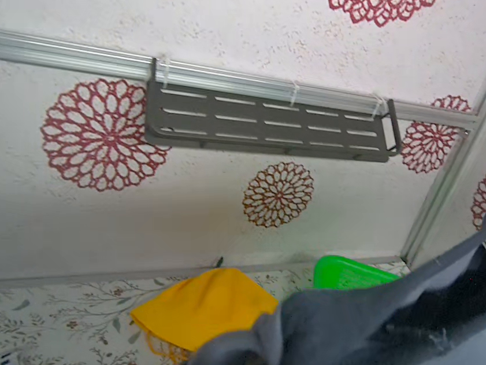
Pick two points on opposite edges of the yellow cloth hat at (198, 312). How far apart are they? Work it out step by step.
Physical size: about 22.7 cm
Edges: (147, 335), (258, 286)
Size in pixels = sqrt((258 - 147)^2 + (335 - 286)^2) = 121 px
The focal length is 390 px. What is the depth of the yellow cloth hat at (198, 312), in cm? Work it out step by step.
Distance = focal length * physical size / size in pixels = 390 * 22.7 / 121 = 73.2 cm
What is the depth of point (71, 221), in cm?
70.8
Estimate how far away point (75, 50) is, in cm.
56.9
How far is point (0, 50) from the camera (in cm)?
53.0
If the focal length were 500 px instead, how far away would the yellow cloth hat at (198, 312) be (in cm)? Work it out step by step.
Distance = focal length * physical size / size in pixels = 500 * 22.7 / 121 = 93.8 cm
